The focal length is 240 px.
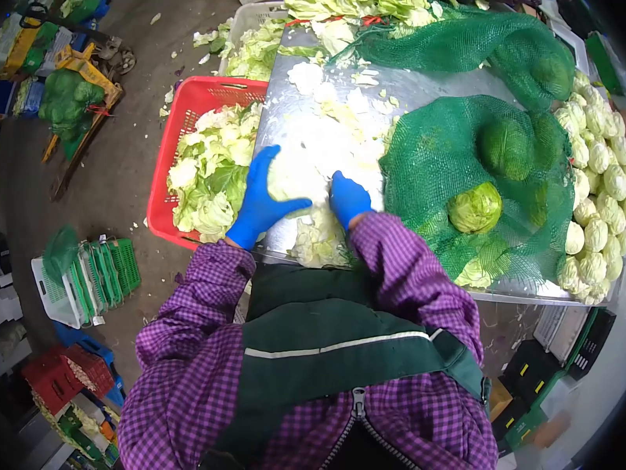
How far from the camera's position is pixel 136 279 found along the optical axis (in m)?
1.399

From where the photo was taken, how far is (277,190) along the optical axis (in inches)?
15.79

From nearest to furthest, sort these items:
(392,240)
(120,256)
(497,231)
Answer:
(392,240) → (497,231) → (120,256)

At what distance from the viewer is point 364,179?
0.500 meters

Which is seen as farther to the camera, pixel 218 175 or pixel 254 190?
pixel 218 175

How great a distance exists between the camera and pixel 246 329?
0.732ft

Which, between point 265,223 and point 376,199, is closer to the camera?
point 265,223

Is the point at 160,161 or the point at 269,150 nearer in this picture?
the point at 269,150

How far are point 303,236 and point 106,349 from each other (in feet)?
8.587

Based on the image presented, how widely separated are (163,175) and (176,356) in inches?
27.96

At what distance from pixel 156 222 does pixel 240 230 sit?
23.60 inches

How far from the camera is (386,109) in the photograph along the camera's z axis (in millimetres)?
479

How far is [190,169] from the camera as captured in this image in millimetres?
729

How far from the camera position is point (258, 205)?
387 mm

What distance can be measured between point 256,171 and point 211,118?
632 mm

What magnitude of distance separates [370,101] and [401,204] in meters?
0.248

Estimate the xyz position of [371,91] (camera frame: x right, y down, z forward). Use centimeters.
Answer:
(14.0, -32.9, 47.3)

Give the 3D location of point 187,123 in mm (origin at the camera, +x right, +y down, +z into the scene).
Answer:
(-482, -437, 770)

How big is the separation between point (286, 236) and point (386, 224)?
0.266 metres

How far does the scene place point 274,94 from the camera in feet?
1.582

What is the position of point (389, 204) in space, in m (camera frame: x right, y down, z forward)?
(0.161, -0.064, 0.483)

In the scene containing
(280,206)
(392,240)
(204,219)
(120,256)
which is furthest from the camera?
(120,256)

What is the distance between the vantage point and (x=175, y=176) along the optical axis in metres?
0.755
